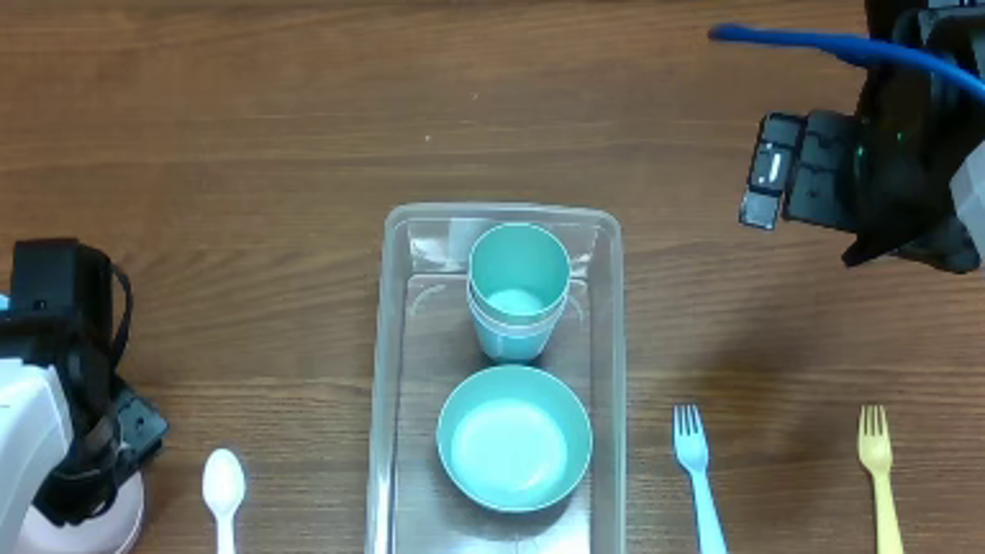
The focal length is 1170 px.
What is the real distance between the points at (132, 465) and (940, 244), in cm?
53.0
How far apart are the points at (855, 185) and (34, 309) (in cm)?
47.4
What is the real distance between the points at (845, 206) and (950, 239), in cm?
6.3
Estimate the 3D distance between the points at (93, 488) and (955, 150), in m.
0.559
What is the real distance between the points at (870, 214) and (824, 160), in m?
0.045
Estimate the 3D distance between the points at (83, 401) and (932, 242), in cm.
48.8
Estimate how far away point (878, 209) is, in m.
0.641
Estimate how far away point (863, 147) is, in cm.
62.9
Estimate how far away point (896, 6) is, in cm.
58.1
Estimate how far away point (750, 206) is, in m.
0.700
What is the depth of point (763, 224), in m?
0.699
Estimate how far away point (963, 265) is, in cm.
68.9
